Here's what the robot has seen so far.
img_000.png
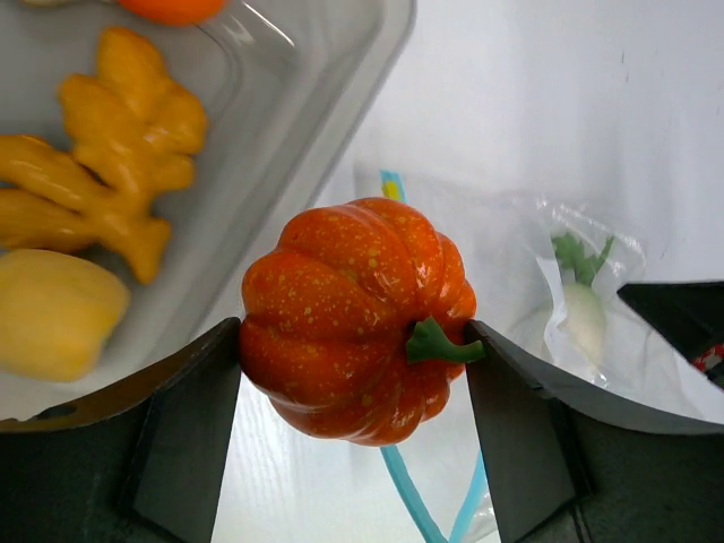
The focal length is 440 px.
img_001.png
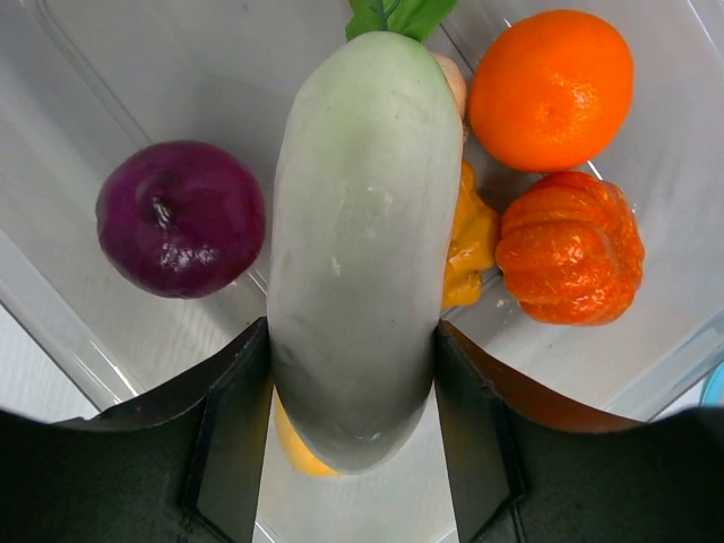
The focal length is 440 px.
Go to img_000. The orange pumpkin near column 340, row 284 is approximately 0.073 meters in width.
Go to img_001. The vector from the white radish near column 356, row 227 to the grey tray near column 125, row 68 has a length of 0.218 meters.
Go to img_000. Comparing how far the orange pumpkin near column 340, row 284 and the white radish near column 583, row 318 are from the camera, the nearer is the orange pumpkin.
